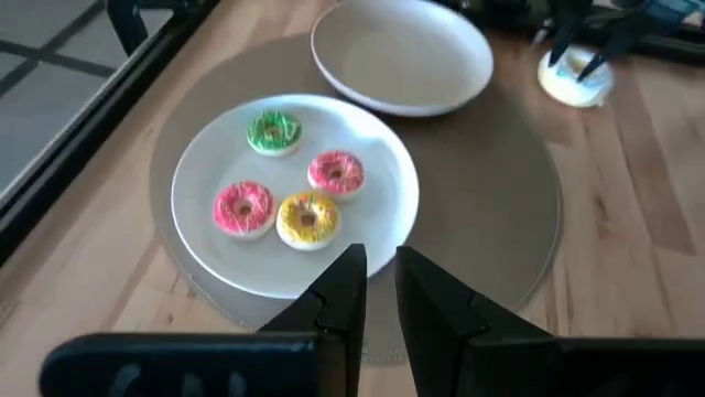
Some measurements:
Question: What's the grasp width for the pink-and-white donut at <243, 208>?
(1) 5cm (2) 9cm (3) 17cm
Answer: 1

Question: How much is the width of the green donut at <275, 127>?
(1) 13cm (2) 5cm (3) 3cm (4) 8cm
Answer: 2

Question: What distance separates the plate at <272, 270> from the camera?
(1) 50cm (2) 8cm (3) 15cm (4) 27cm
Answer: 4

Question: Give the depth of the pink-and-white donut at <243, 208> relative to the camera.
(1) 29cm (2) 52cm
Answer: 1

